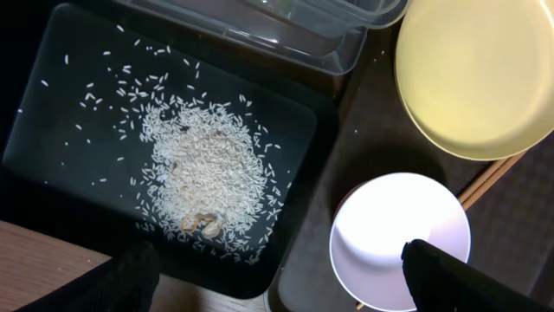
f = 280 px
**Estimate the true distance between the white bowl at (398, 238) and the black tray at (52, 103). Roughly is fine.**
35 centimeters.

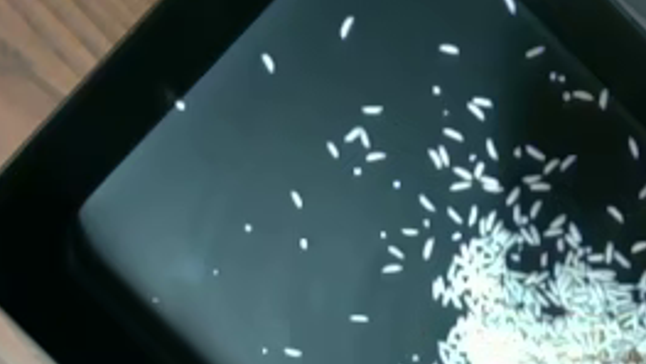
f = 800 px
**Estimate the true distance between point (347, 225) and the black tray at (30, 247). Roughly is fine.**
10 centimeters.

